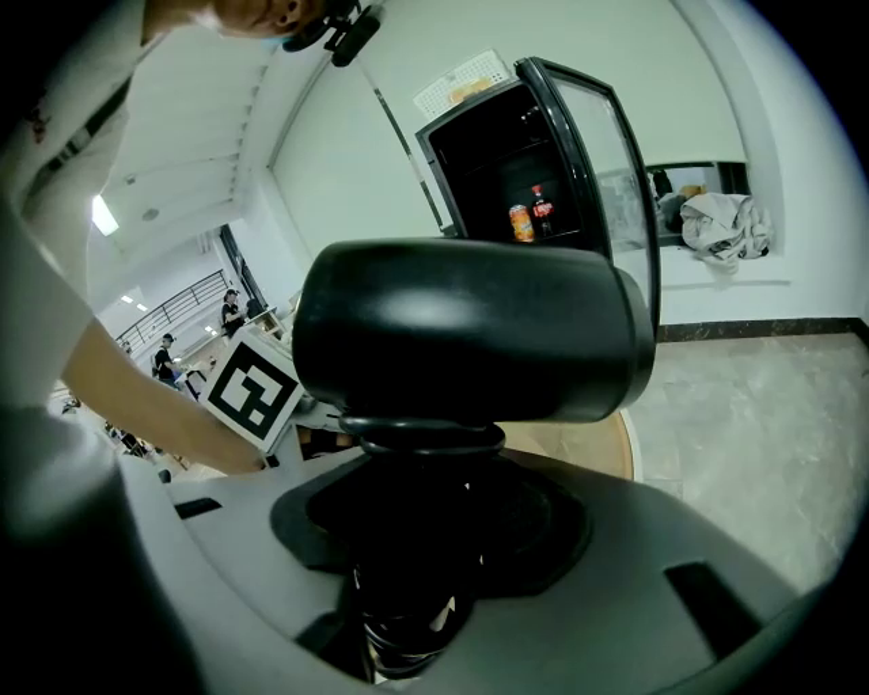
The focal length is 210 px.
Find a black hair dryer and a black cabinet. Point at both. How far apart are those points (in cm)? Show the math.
Black hair dryer: pixel (463, 333), depth ≈ 6.2 cm
Black cabinet: pixel (543, 163), depth ≈ 45.1 cm
Difference across the image ≈ 62.3 cm
Depth difference = 45.1 − 6.2 = 38.9 cm
Straight-line distance = √(difference across the image² + depth difference²) = √(62.3² + 38.9²) = 73.4 cm
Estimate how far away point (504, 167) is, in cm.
51.4
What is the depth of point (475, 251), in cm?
6.7
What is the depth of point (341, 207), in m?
1.506
